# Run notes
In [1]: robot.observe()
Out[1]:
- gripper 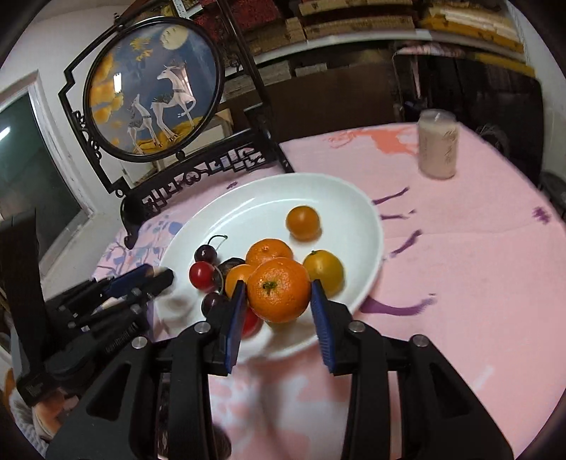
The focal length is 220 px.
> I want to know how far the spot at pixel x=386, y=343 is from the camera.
6.7 cm
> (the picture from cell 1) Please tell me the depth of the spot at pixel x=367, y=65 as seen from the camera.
71.1 cm
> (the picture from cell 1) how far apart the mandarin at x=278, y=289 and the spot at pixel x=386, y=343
5.9 cm
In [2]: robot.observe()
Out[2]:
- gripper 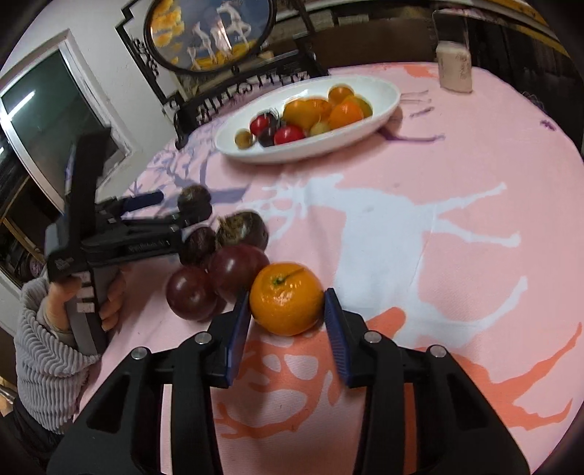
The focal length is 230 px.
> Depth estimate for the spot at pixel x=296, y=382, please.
10.1 cm
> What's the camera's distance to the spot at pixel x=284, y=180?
21.5 cm
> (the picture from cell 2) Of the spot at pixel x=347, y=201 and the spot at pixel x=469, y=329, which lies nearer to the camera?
The spot at pixel x=469, y=329
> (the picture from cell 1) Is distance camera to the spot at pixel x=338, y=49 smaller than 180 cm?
Yes
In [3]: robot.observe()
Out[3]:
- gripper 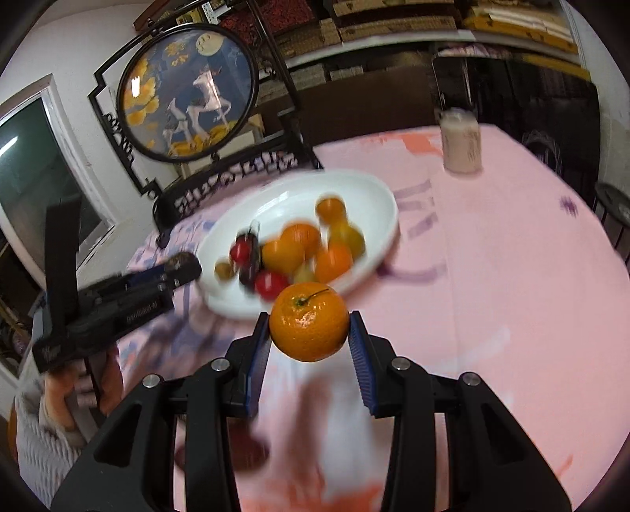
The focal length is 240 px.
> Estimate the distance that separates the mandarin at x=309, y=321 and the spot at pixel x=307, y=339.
0.8 cm
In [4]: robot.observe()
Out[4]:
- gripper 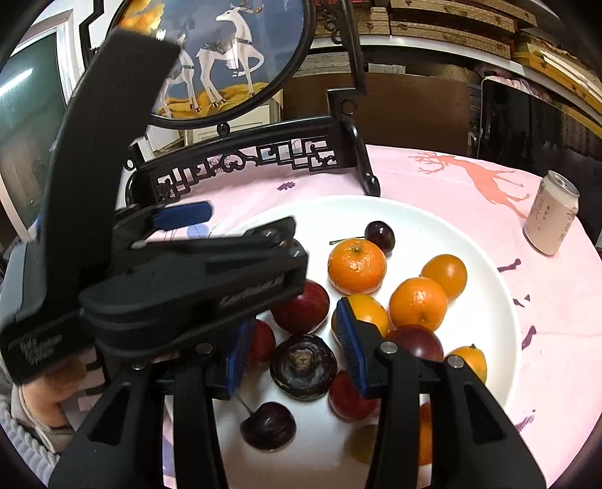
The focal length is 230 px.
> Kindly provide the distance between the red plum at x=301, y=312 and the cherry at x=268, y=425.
7.0 cm
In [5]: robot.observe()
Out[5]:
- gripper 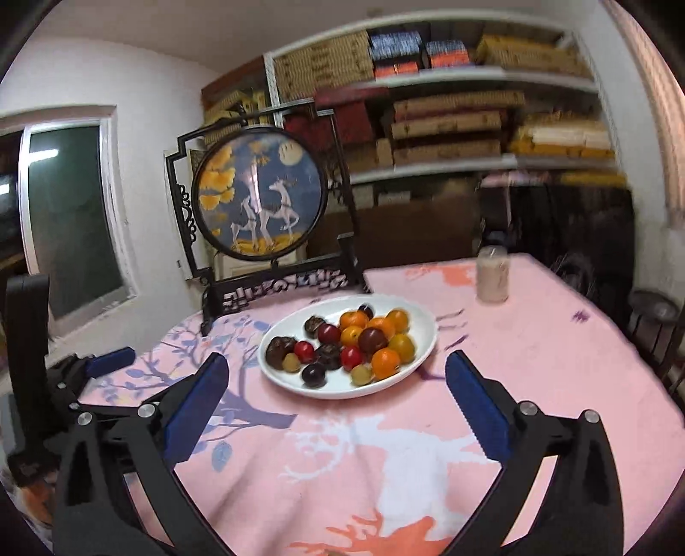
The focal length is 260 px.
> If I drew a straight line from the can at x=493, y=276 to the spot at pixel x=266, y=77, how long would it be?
168.9 cm
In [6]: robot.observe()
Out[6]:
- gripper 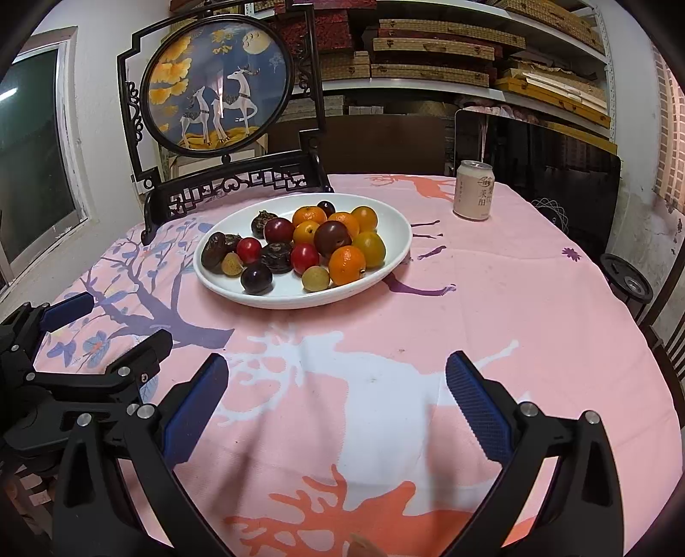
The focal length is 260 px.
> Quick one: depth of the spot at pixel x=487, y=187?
34.5 cm
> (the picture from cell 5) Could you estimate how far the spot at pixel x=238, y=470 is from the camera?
19.5 cm
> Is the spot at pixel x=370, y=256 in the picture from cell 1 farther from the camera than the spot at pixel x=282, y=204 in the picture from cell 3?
No
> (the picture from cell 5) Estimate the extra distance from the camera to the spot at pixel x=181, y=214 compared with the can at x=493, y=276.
11.3 cm
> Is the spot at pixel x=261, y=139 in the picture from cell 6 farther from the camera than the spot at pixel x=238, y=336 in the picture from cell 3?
Yes
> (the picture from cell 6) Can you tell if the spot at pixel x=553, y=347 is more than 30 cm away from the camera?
No
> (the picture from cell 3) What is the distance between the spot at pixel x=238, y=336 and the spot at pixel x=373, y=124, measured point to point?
107.4 cm
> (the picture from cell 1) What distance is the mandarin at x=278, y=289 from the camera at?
10.8 cm
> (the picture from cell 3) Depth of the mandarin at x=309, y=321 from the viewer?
10.1 cm
